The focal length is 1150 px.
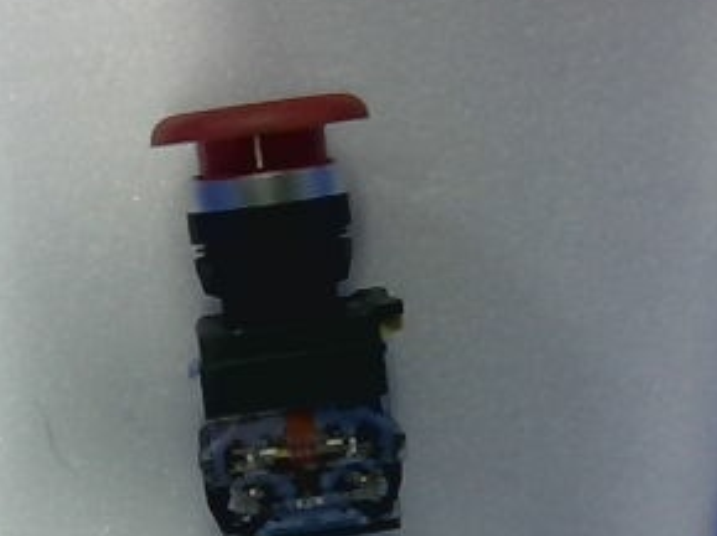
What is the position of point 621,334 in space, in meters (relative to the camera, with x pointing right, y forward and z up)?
(0.052, 0.235, -0.014)

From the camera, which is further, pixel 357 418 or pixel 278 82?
pixel 278 82

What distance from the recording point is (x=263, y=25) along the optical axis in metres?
0.23

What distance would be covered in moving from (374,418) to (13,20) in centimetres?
10.2

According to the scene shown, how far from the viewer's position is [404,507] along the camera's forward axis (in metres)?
0.23

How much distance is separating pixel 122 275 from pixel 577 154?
9.1cm

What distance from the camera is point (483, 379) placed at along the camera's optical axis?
9.16 inches

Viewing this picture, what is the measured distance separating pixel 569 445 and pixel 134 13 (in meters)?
0.12

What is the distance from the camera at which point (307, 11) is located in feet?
0.74

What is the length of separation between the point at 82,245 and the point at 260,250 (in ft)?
0.15

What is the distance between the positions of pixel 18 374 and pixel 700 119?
0.14 metres

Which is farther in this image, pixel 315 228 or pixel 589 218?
pixel 589 218

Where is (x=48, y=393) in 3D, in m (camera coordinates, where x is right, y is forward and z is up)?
(-0.062, 0.222, -0.025)

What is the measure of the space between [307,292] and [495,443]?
5.9 cm

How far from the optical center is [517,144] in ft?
0.76

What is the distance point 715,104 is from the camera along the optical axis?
23.4cm

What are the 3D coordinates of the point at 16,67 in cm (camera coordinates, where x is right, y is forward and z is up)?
(-6.6, 21.9, 3.9)

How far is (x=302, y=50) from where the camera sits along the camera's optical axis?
0.741 feet

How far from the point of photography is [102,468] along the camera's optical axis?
8.83 inches

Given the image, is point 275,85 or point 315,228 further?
point 275,85

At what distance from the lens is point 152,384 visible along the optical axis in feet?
0.74
